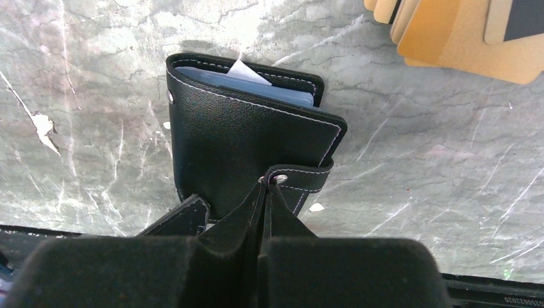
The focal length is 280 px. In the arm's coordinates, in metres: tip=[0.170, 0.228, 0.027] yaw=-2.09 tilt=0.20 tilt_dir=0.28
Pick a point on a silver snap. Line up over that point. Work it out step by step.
Silver snap: at (280, 178)
Spot straight below the gripper: (272, 161)
Error right in the picture: about 0.008 m
Error up in the picture: about 0.008 m (measured parallel to the ground, though from here the point appears below the landing spot)
Picture right, in the arm's axes = (cos(yaw), sin(yaw)) = (cos(-2.09), sin(-2.09)) = (-0.496, -0.868)
Picture up, in the arm's axes = (-sin(yaw), cos(yaw)) = (0.868, -0.496)
Move = error right * picture right + error up * picture up = 0.008 * (-0.496, -0.868) + 0.008 * (0.868, -0.496) = (0.003, -0.011) m
Goal = tip + move = (0.170, 0.228) + (0.003, -0.011) = (0.173, 0.217) m
Distance to move = sqrt(0.003^2 + (-0.011)^2) = 0.011 m
Already lined up (within 0.02 m)? 0.011 < 0.02, so yes
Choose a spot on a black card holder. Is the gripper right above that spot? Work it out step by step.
Black card holder: at (246, 136)
Spot straight below the gripper: (272, 161)
Error right in the picture: about -0.008 m
Error up in the picture: about 0.032 m
Picture right, in the arm's axes = (cos(yaw), sin(yaw)) = (cos(-2.09), sin(-2.09)) = (-0.496, -0.868)
Picture up, in the arm's axes = (-sin(yaw), cos(yaw)) = (0.868, -0.496)
Move = error right * picture right + error up * picture up = -0.008 * (-0.496, -0.868) + 0.032 * (0.868, -0.496) = (0.032, -0.009) m
Goal = tip + move = (0.170, 0.228) + (0.032, -0.009) = (0.202, 0.219) m
Distance to move = sqrt(0.032^2 + (-0.009)^2) = 0.033 m
Lined up (within 0.02 m)? 0.033 >= 0.02, so no
